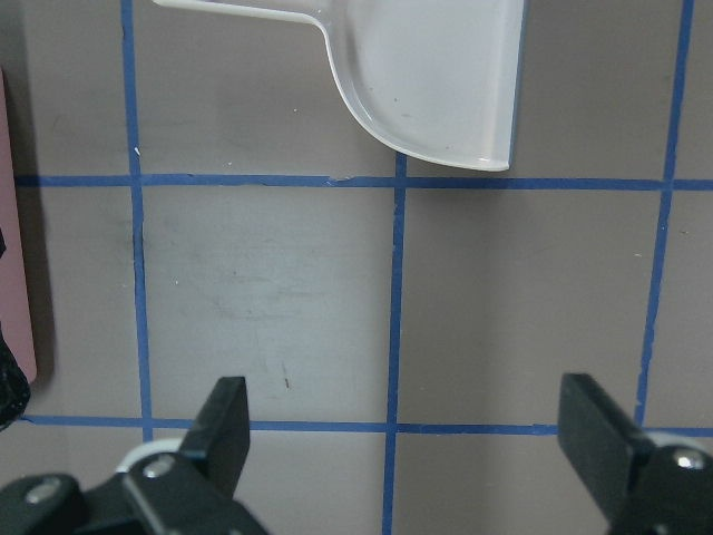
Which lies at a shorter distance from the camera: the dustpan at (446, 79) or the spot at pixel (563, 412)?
the spot at pixel (563, 412)
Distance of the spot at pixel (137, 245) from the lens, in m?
about 0.479m
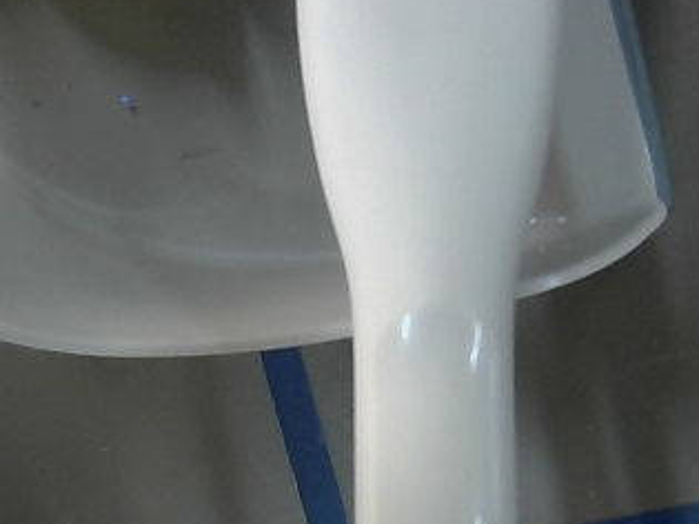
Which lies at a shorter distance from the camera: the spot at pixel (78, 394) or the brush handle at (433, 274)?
the brush handle at (433, 274)
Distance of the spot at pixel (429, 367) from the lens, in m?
about 0.143m
